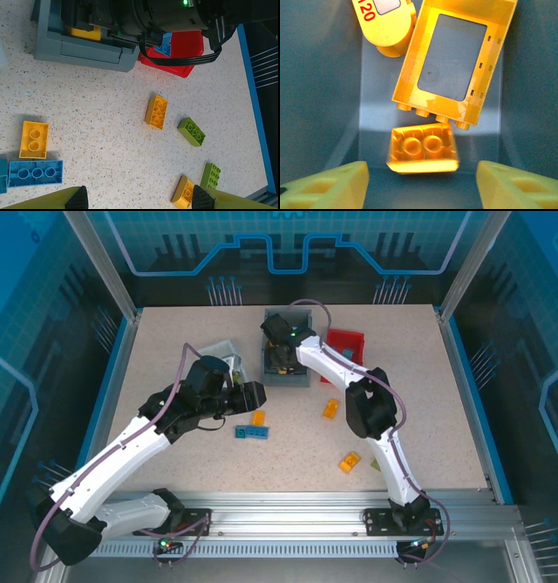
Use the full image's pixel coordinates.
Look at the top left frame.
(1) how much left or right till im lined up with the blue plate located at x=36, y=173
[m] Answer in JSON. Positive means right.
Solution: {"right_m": -0.136}
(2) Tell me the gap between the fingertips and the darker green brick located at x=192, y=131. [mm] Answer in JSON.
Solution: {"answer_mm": 367}
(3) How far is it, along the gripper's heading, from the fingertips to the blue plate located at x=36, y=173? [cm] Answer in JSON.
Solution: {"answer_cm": 13.4}
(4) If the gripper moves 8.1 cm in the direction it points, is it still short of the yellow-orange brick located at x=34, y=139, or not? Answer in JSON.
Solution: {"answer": true}
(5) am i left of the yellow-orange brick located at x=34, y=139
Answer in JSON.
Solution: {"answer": false}
